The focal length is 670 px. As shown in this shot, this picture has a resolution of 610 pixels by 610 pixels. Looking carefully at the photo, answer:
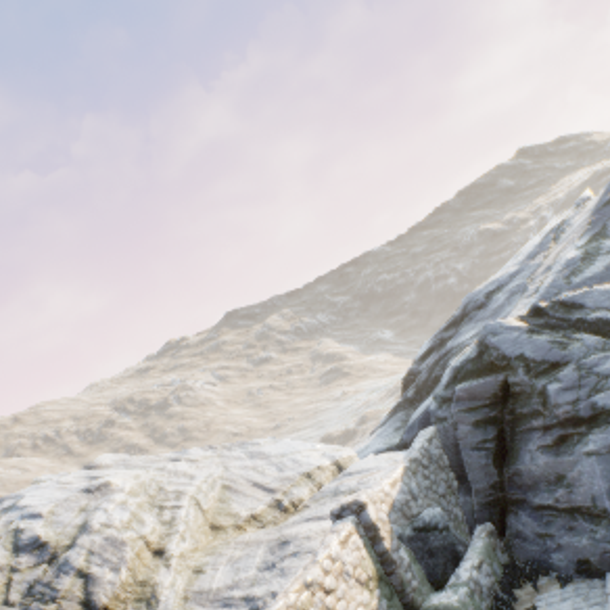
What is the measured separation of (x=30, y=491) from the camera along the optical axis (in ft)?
64.4

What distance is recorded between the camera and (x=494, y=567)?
12643 mm

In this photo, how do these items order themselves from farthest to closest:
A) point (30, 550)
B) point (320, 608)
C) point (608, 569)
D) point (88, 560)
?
point (30, 550) > point (88, 560) > point (608, 569) > point (320, 608)

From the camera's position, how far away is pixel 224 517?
17.2 m

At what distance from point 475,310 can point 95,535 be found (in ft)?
45.7

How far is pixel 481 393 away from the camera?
13.9 m

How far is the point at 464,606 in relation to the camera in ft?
33.4

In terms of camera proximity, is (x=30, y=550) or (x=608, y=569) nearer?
(x=608, y=569)

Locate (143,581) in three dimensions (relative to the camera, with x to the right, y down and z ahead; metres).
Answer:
(-3.41, 5.88, 13.33)

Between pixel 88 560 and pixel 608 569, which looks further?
pixel 88 560

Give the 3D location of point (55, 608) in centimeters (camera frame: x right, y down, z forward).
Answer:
(-493, 604, 1242)

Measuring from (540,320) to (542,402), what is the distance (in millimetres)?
2058

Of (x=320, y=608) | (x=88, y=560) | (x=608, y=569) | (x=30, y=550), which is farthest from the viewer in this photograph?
(x=30, y=550)

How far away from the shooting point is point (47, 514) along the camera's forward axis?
53.8ft

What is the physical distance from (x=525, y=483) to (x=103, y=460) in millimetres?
15594

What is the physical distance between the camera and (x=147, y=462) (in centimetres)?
2250

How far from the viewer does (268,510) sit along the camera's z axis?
17186 mm

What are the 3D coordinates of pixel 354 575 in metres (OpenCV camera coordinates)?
(0.76, 4.25, 9.86)

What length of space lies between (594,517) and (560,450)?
1.34 metres

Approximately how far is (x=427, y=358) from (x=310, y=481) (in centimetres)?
842

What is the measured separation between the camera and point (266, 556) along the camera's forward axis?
13456 mm

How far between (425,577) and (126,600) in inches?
238
